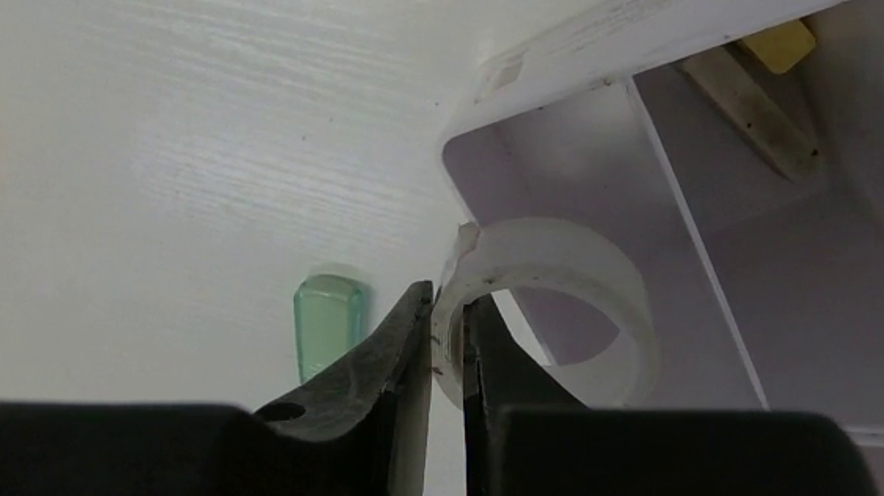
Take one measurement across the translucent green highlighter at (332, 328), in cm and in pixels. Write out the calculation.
Actual span ≈ 2.8 cm
Edges: (295, 328), (365, 328)
Apparent span = 365 − 295 = 70 px
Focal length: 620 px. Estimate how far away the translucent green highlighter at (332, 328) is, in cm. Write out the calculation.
Depth = focal length × actual span ÷ apparent span = 620 × 2.8 ÷ 70 = 24.8 cm
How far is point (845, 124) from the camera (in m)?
0.175
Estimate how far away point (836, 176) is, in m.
0.201
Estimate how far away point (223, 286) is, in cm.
25.7
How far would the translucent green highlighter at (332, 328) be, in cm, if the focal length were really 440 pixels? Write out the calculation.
Depth = focal length × actual span ÷ apparent span = 440 × 2.8 ÷ 70 = 17.6 cm
